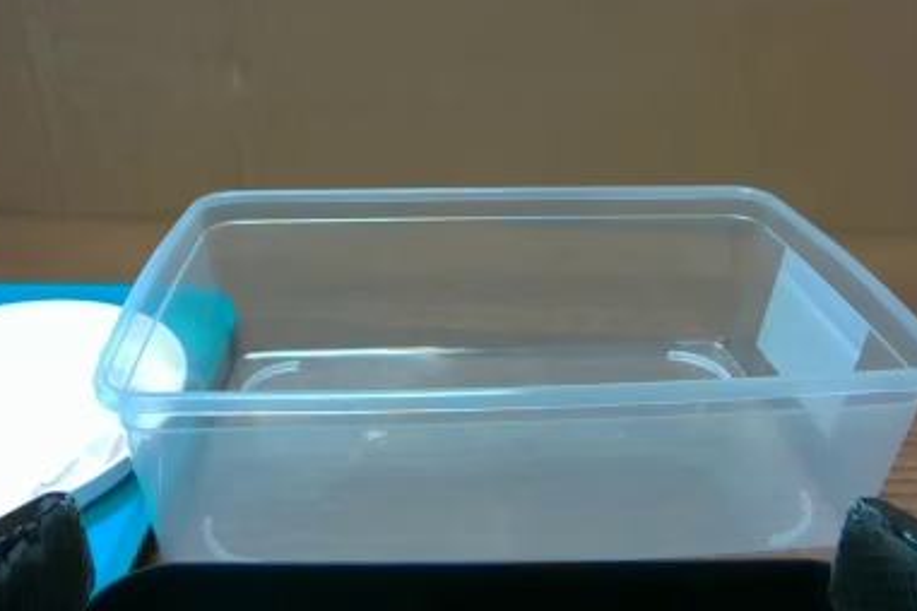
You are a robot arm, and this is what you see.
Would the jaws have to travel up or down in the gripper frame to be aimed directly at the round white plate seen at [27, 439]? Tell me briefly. Move down.
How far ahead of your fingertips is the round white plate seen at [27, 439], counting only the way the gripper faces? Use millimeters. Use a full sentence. The along-axis distance from the fingertips to the round white plate seen at [27, 439] works out to 235mm.
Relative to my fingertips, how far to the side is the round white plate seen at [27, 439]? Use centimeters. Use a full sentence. Compared with the fingertips, the round white plate seen at [27, 439] sits off to the side by 21.3cm left.
